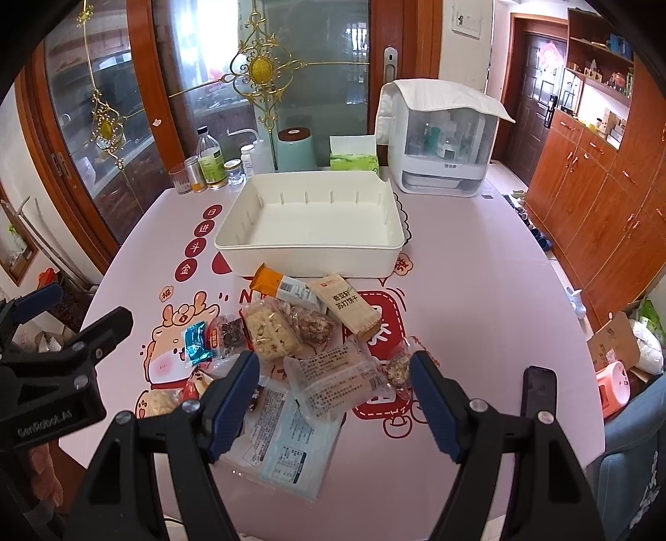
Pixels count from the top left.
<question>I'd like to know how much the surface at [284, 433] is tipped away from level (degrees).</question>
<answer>21°</answer>
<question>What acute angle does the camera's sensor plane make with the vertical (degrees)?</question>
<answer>49°</answer>
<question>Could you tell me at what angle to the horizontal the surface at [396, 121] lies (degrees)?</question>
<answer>89°</answer>
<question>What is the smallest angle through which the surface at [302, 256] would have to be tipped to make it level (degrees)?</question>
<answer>85°</answer>
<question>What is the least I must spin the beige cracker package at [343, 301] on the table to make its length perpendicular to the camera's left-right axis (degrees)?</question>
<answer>37°</answer>
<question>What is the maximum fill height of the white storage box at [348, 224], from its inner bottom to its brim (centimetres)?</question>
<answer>8.3 cm</answer>
